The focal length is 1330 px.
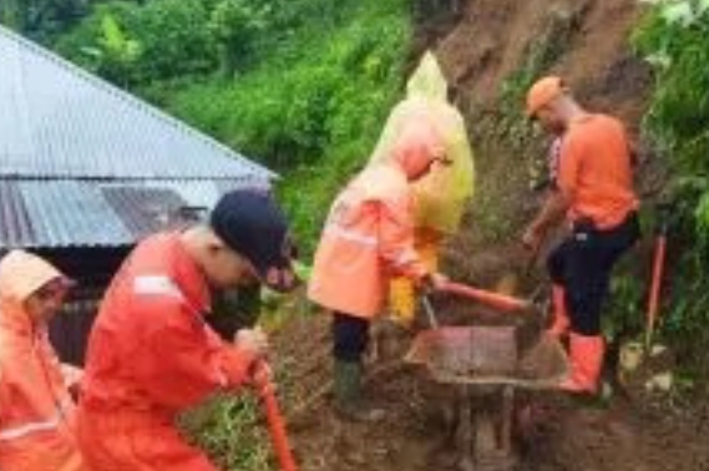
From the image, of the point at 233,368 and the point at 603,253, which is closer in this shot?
the point at 233,368

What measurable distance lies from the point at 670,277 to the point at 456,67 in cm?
384

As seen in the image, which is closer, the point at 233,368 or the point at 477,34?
the point at 233,368

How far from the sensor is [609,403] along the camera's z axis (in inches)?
288

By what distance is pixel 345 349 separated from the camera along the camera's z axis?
6.90 meters

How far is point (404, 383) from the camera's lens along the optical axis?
7391 millimetres

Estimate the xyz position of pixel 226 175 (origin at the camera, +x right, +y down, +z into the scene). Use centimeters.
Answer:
(-113, -53, 1163)

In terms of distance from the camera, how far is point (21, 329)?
229 inches

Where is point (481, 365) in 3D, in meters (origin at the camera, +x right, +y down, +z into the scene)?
(0.66, 0.67, 6.86)

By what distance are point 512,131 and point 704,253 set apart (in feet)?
7.80

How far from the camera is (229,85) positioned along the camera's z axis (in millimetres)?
17186

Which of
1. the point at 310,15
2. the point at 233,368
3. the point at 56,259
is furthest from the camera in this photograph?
the point at 310,15

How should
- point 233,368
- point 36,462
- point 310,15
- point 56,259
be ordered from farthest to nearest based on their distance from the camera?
point 310,15, point 56,259, point 36,462, point 233,368

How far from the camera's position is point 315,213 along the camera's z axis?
40.6 feet

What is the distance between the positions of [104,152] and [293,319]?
2861 mm

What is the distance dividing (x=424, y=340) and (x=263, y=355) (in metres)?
1.99

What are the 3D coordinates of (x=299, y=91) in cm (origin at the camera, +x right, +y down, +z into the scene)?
(-61, -160, 1478)

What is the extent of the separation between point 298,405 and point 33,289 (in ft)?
6.97

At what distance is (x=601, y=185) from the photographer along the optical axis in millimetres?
7044

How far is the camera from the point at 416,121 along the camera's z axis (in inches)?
285

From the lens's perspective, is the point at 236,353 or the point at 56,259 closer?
the point at 236,353

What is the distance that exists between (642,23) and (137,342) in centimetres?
478

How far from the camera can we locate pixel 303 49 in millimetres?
17029
